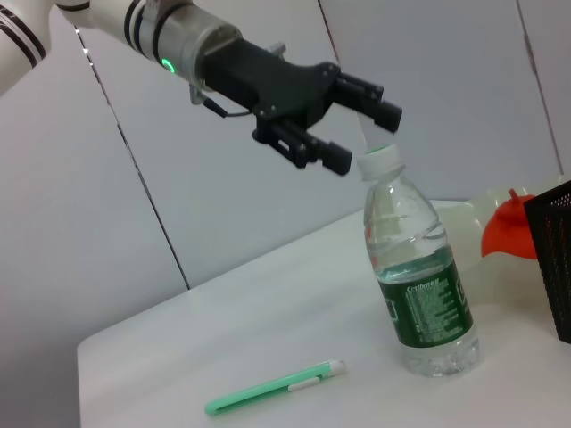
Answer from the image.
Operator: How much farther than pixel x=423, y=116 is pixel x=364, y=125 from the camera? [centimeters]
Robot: Depth difference is 15 cm.
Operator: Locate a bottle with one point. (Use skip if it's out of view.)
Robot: x=418, y=284
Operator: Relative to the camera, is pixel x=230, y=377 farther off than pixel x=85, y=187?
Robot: No
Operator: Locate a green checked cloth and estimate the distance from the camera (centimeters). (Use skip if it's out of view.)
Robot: skip
